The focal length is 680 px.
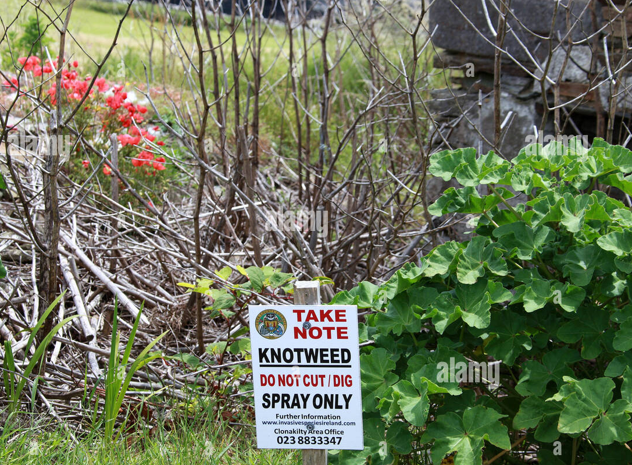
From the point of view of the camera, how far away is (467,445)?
5.57 ft

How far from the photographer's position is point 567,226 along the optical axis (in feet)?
5.85

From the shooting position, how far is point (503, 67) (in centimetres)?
403

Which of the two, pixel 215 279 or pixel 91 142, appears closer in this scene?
pixel 215 279

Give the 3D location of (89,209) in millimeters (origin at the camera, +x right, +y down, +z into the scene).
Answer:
(-1290, -129, 3865)

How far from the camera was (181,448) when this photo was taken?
83.8 inches

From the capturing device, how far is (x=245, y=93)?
660cm

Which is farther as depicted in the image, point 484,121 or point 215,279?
point 484,121

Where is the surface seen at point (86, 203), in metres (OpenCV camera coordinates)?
(-1.31, -0.17, 3.88)

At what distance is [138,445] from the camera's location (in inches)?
93.2

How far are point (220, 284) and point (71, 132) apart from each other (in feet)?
5.59

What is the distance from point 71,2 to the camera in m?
2.43

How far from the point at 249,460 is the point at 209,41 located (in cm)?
176

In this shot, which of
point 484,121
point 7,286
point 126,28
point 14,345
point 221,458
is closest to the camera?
point 221,458

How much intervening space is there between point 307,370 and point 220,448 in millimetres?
703

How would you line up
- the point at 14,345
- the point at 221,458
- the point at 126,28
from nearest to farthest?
the point at 221,458, the point at 14,345, the point at 126,28

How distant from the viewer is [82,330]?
293 cm

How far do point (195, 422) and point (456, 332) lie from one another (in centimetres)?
100

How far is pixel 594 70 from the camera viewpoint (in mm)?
3725

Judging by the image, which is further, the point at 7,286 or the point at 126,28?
the point at 126,28

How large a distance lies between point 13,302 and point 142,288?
789mm

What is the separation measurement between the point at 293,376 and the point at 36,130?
3706 millimetres

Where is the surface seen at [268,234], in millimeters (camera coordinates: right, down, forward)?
(-263, 10, 3811)
